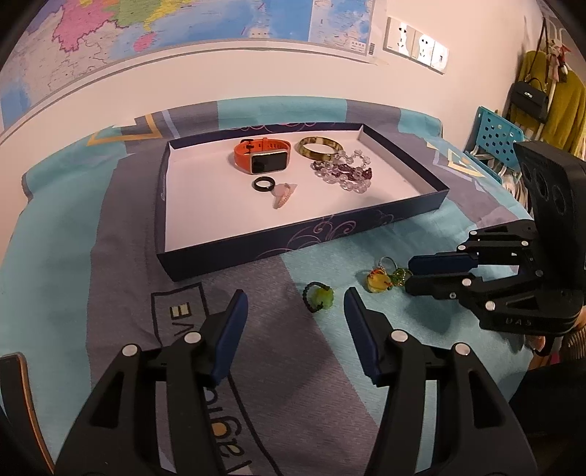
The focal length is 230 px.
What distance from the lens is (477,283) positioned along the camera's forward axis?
0.111 metres

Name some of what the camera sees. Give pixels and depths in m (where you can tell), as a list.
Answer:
- green-beaded black ring [318, 296]
- pink ring [284, 193]
- shallow navy cardboard tray [256, 248]: 0.156 m
- tortoiseshell bangle [319, 147]
- orange rubber watch [262, 158]: 0.228 m

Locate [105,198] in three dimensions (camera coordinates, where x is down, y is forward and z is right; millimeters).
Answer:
(-45, 194, -224)

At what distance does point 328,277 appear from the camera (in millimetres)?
165

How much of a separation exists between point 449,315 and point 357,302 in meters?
0.113

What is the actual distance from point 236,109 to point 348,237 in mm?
291

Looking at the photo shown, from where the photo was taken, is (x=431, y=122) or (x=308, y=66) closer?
(x=308, y=66)

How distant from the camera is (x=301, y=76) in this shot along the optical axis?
341mm

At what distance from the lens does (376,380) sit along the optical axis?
2.47 inches

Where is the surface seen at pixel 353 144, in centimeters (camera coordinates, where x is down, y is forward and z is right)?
(-14.7, 33.2, 9.4)

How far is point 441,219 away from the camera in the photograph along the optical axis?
0.229 m

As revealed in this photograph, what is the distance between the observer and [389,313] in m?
0.147

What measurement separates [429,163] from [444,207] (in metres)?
0.127

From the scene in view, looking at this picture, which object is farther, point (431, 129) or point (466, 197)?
point (431, 129)

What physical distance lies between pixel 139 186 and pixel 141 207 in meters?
0.043

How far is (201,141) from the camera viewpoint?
0.252 metres

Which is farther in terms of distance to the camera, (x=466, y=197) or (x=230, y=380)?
(x=466, y=197)

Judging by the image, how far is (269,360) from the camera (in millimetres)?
119
